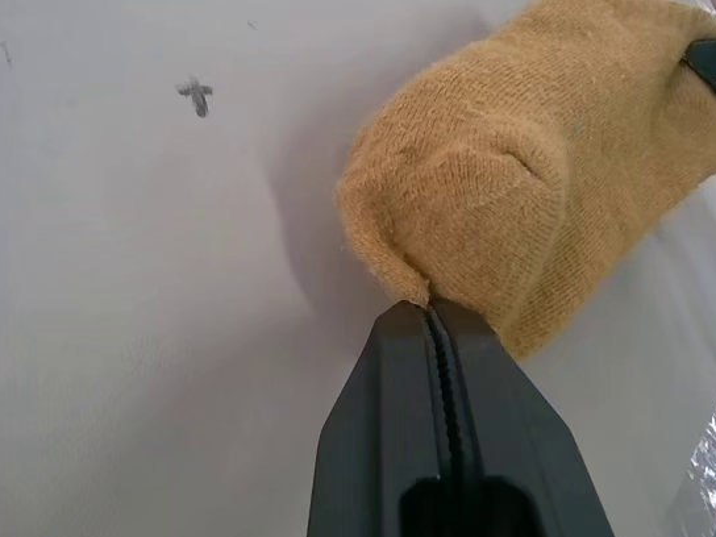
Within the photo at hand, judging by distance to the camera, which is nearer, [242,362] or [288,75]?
[242,362]

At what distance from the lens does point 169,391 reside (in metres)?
0.085

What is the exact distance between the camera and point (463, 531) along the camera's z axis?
0.062m

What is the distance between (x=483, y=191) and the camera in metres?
0.094

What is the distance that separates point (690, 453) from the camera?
0.171 m

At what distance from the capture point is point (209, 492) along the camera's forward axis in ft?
0.272

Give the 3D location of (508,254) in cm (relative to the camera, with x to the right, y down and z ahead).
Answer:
(2.8, -0.3, 9.5)

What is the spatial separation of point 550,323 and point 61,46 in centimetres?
11.0

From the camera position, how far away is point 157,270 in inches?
3.59

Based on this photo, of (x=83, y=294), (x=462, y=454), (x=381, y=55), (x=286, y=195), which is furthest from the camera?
(x=381, y=55)

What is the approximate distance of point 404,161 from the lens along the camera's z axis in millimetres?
102

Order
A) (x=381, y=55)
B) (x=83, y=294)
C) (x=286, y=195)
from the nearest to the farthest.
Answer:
(x=83, y=294)
(x=286, y=195)
(x=381, y=55)

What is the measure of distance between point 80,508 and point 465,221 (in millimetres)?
75

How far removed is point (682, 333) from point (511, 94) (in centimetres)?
14.2

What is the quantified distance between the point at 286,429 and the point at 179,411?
0.062ft

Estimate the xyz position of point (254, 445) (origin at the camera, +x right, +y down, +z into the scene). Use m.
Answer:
(-0.018, 0.030, 0.089)

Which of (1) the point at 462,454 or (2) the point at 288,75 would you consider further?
(2) the point at 288,75

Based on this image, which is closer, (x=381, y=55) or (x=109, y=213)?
(x=109, y=213)

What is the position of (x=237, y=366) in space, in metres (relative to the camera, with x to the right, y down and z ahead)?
(-0.021, 0.017, 0.093)

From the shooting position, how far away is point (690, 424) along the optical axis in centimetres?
17.7

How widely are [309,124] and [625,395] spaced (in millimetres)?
126

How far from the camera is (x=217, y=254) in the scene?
3.87 inches

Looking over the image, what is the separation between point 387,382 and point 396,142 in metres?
0.053
